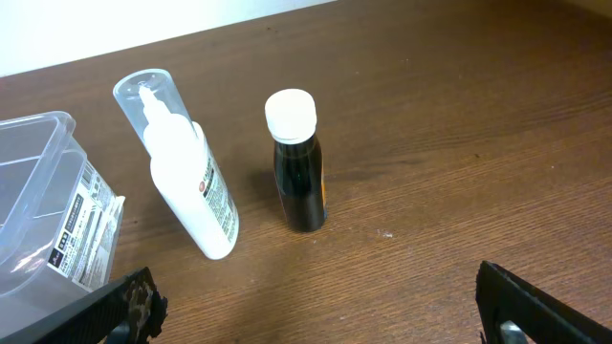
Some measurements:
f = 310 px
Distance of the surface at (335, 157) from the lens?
approximately 30.6cm
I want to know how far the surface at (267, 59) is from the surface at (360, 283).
approximately 35.1cm
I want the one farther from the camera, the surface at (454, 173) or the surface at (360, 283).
the surface at (454, 173)
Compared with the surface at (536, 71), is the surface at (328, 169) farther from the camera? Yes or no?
no
